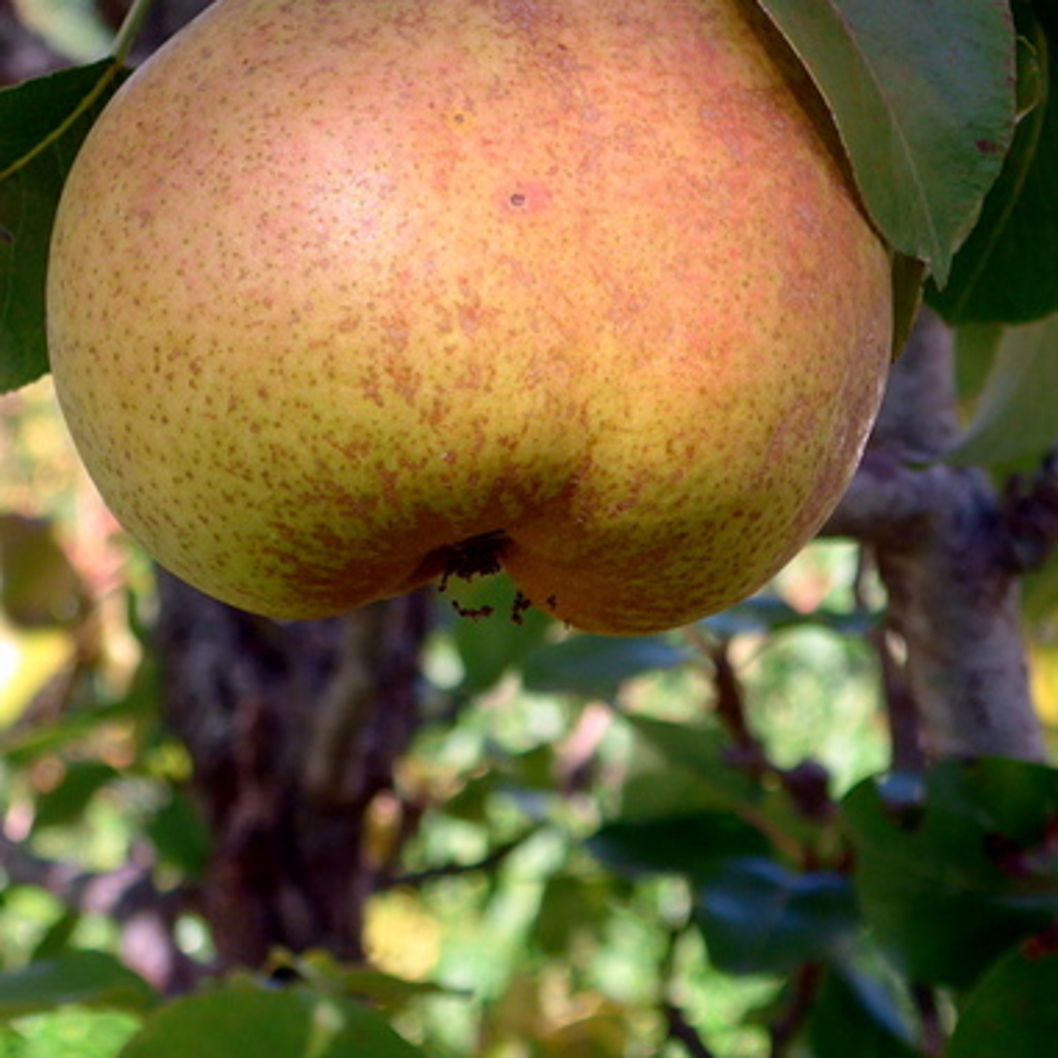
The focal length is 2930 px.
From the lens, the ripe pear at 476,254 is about 11.4 inches away.
